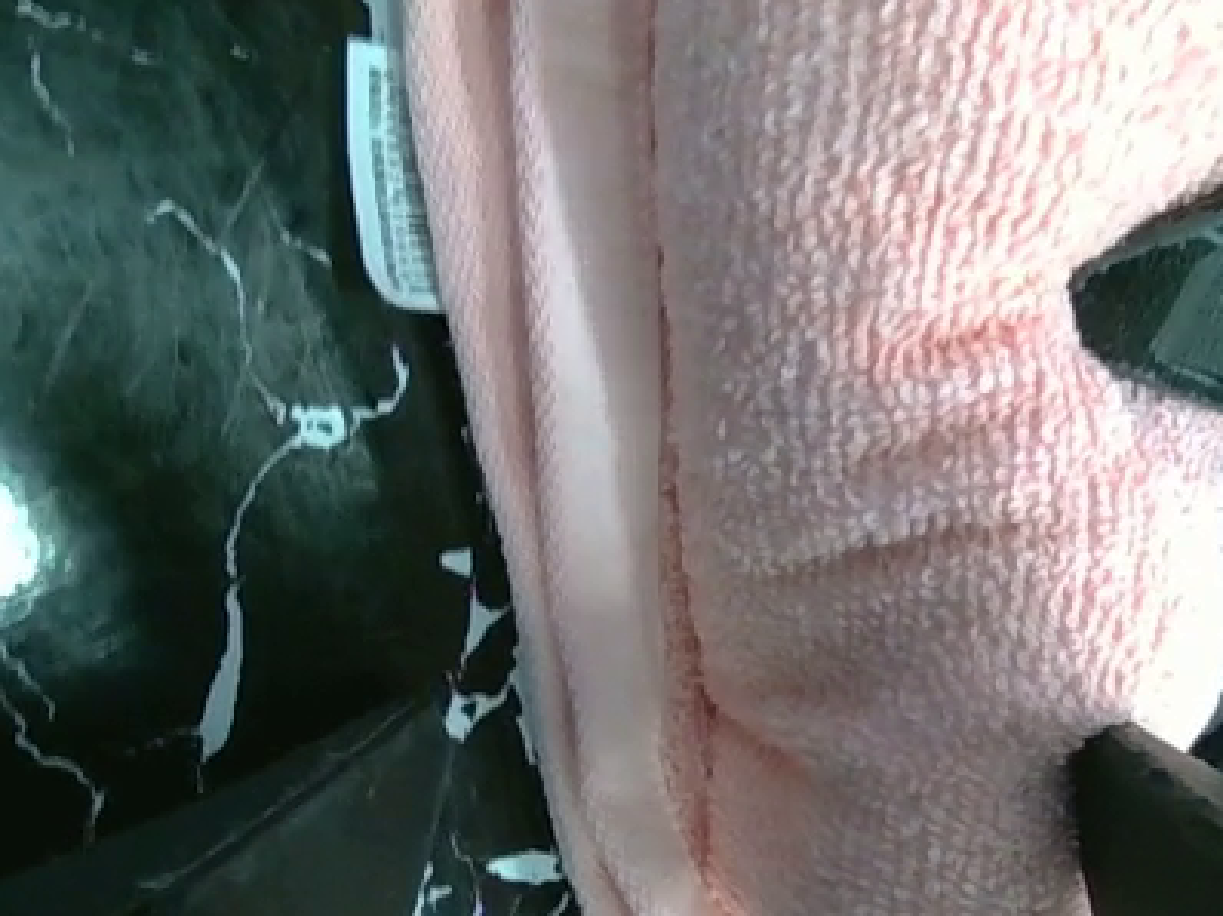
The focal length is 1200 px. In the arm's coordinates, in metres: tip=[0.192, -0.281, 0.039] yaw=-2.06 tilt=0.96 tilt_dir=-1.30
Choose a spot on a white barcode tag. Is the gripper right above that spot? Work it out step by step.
White barcode tag: pixel (391, 210)
Going straight down, the gripper lands at: (745, 738)
Error right in the picture ≈ -0.027 m
Error up in the picture ≈ 0.063 m
Picture right, in the arm's axes = (cos(yaw), sin(yaw)) = (cos(-2.06), sin(-2.06)) = (-0.470, -0.883)
Picture up, in the arm's axes = (-sin(yaw), cos(yaw)) = (0.883, -0.470)
Move = error right × picture right + error up × picture up = -0.027 × (-0.470, -0.883) + 0.063 × (0.883, -0.470) = (0.068, -0.006) m
Target = tip + move = (0.192, -0.281) + (0.068, -0.006) = (0.260, -0.287) m
Length of the move = √(0.068² + (-0.006)²) = 0.068 m
Lined up (within 0.02 m)? 0.068 ≥ 0.02, so no
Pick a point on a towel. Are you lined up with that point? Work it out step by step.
Towel: pixel (855, 542)
Going straight down, the gripper lands at: (745, 738)
Error right in the picture ≈ 0.000 m
Error up in the picture ≈ 0.028 m
Picture right, in the arm's axes = (cos(yaw), sin(yaw)) = (cos(-2.06), sin(-2.06)) = (-0.470, -0.883)
Picture up, in the arm's axes = (-sin(yaw), cos(yaw)) = (0.883, -0.470)
Move = error right × picture right + error up × picture up = 0.000 × (-0.470, -0.883) + 0.028 × (0.883, -0.470) = (0.025, -0.013) m
Target = tip + move = (0.192, -0.281) + (0.025, -0.013) = (0.217, -0.294) m
Length of the move = √(0.025² + (-0.013)²) = 0.028 m
Lined up (within 0.02 m)? 0.028 ≥ 0.02, so no
